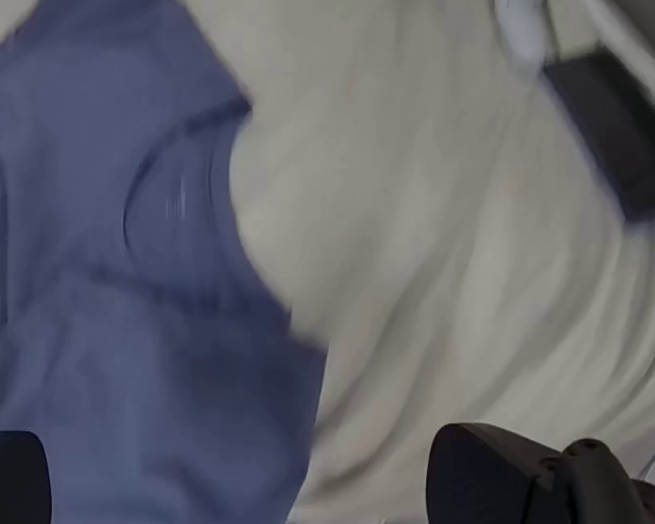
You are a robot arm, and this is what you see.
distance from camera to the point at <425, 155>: 307 millimetres
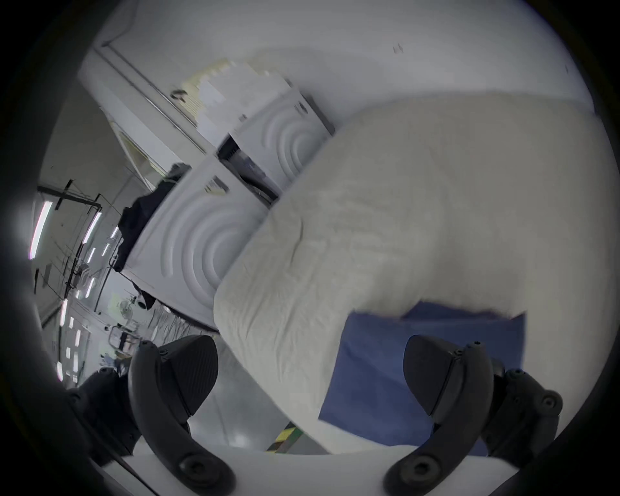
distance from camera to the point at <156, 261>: 478 millimetres
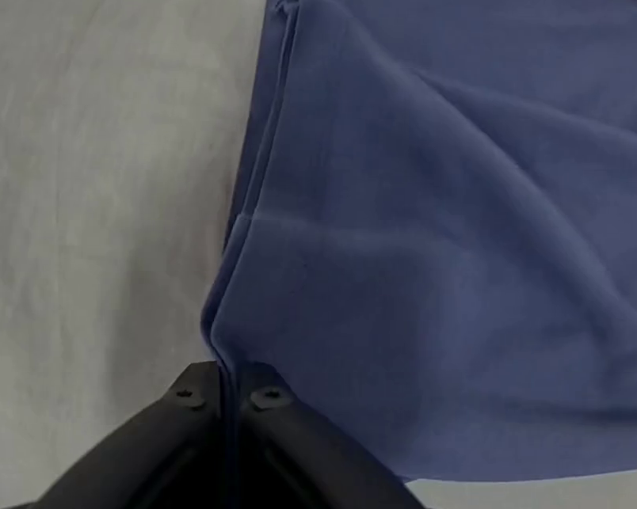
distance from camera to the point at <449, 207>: 162 millimetres
